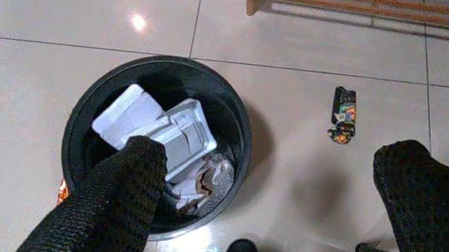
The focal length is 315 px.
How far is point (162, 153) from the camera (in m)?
0.10
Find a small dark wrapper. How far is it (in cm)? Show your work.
Position in the image: (343, 114)
Edges: (339, 144), (348, 90)
Span in the image = sqrt((348 - 339)^2 + (144 - 90)^2) = 55 px
True span: about 12.0 cm
Distance from the camera = focal length * true span / span in the image = 315 * 12.0 / 55 = 68.7 cm
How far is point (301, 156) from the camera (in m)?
0.66
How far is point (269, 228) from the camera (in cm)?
62.4
